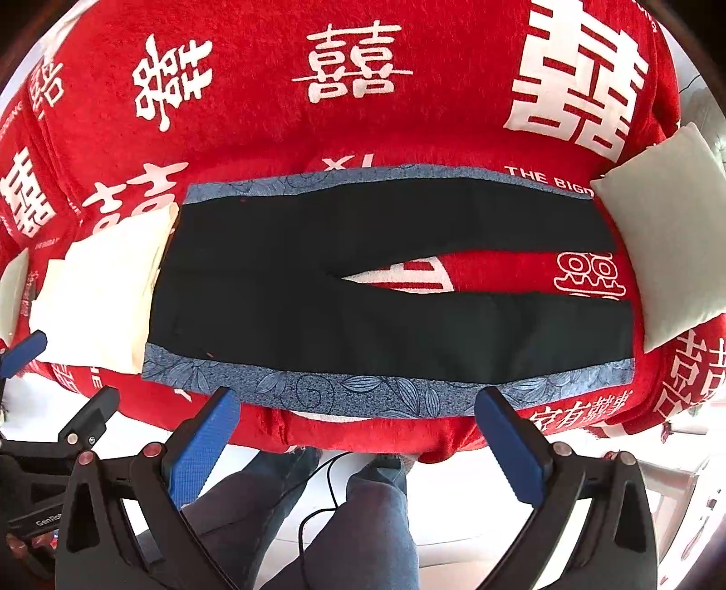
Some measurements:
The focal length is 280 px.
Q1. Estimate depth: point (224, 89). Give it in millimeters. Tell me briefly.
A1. The distance from the camera to point (224, 89) is 315 millimeters.

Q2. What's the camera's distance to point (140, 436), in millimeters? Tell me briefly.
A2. The depth of point (140, 436) is 804 millimeters.

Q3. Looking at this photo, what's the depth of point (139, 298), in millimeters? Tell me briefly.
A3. Along the camera's viewing axis, point (139, 298) is 383 millimeters out.

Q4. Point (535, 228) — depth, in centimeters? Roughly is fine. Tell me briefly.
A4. Point (535, 228) appears at a camera distance of 36 centimeters.

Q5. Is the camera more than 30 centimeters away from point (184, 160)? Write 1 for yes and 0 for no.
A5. 1

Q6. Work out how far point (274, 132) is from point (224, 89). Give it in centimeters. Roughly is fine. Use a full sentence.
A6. Taking depth into account, point (274, 132) and point (224, 89) are 13 centimeters apart.

